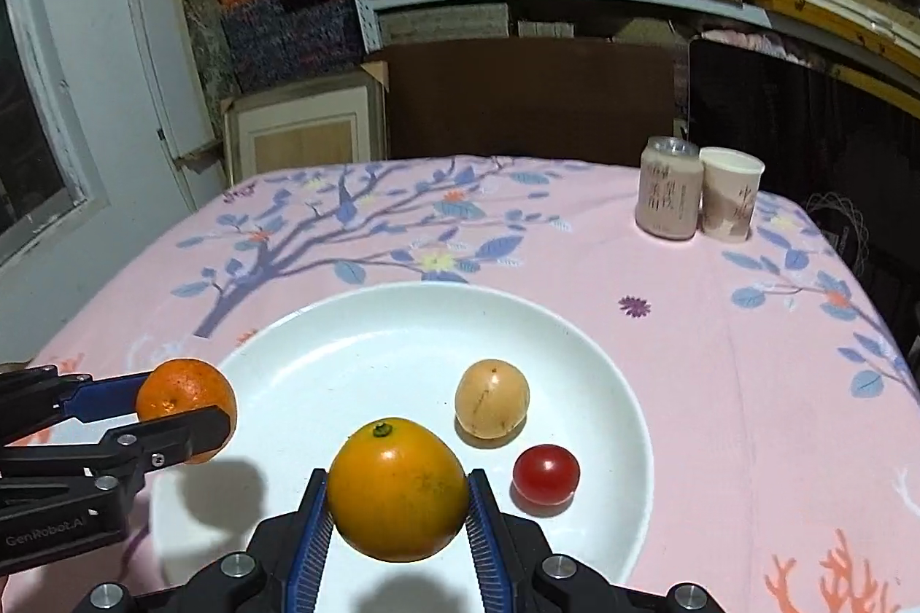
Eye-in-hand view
- Should the photographer's focus distance for the paper cup be set farther or nearer compared with that for the red tomato at 545,475?
- farther
- Considering only the red tomato at 545,475 and the paper cup, is the red tomato at 545,475 in the background or the foreground?
- the foreground
- If the pale fruit at 492,396 were spun around to face directly toward the paper cup, which side of the picture would it be facing, left or right?
- right
- If someone looks at a mirrored copy of this photo, which side, left or right, should they search for the paper cup?
- left
